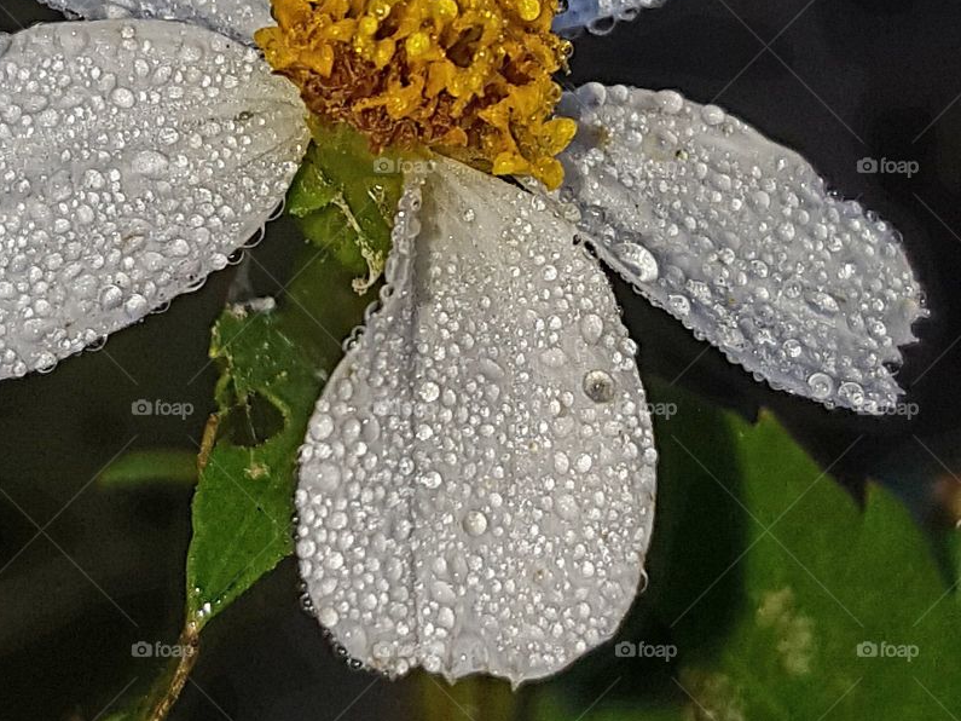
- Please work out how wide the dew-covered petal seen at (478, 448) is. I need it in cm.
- 0.9 cm
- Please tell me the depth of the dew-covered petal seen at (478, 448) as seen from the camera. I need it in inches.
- 1.8 in
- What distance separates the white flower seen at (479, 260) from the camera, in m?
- 0.049 m
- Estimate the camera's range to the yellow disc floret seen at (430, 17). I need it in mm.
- 48 mm
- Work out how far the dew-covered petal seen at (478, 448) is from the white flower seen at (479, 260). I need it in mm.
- 6 mm
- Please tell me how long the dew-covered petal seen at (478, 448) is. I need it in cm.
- 1.3 cm
